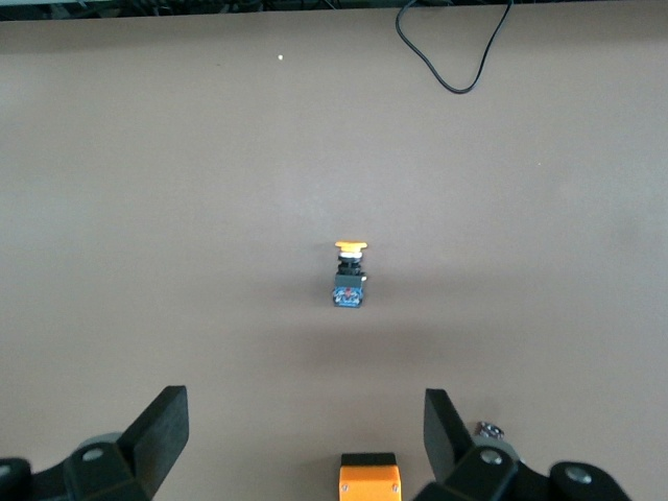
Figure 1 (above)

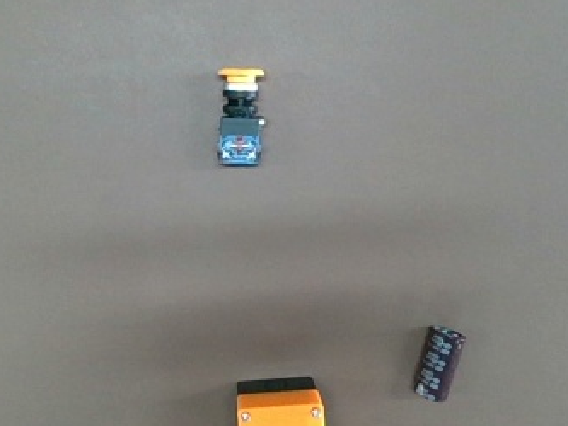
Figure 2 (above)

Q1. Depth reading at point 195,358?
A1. 60.0 cm

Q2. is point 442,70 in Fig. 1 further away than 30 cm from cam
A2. Yep

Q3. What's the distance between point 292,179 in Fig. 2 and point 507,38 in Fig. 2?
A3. 22.1 cm

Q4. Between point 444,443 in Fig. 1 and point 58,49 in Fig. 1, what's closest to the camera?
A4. Point 444,443 in Fig. 1

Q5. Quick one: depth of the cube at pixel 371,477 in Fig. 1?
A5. 47.6 cm

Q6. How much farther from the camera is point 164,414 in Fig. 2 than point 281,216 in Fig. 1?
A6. 8.6 cm

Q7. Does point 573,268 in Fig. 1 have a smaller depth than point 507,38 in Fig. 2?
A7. Yep

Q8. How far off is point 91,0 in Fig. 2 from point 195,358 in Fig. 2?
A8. 32.9 cm

